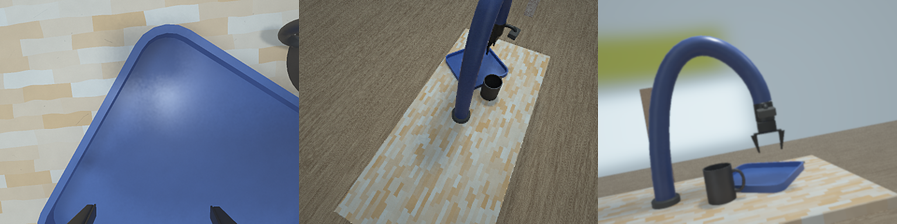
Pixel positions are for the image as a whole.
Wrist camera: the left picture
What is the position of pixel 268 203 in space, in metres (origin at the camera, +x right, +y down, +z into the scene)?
(0.132, 0.102, 0.236)

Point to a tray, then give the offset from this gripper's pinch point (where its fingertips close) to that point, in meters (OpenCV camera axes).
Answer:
[185,141], offset (0.036, -0.030, 0.092)

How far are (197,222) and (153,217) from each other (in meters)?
0.050

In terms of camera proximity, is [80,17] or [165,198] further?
[165,198]

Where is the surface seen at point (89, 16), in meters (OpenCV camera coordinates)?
(-0.060, -0.096, 0.212)

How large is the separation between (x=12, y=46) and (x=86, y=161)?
5.58 inches

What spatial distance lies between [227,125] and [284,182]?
0.296ft

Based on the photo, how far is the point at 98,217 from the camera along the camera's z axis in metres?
0.243

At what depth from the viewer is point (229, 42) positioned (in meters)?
0.213

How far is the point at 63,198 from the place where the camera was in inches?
9.44

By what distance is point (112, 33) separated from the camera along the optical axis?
0.214 metres

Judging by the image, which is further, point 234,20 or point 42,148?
point 42,148

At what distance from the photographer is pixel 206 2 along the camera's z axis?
20.8cm

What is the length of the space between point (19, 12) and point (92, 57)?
0.275 ft

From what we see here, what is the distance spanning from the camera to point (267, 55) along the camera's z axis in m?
0.214

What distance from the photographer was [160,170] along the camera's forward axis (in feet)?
0.762

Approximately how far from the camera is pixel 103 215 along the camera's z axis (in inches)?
9.53
